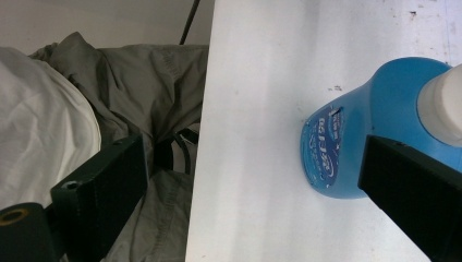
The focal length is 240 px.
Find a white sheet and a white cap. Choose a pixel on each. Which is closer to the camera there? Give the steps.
White sheet: at (50, 139), depth ≈ 33.3 cm
White cap: at (440, 95), depth ≈ 9.3 cm
Comparison: 9.3 < 33.3
Closer: white cap
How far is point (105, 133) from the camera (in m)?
0.403
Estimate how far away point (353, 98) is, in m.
0.156
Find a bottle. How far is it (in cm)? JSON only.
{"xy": [403, 108], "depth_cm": 11.0}
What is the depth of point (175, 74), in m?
0.428
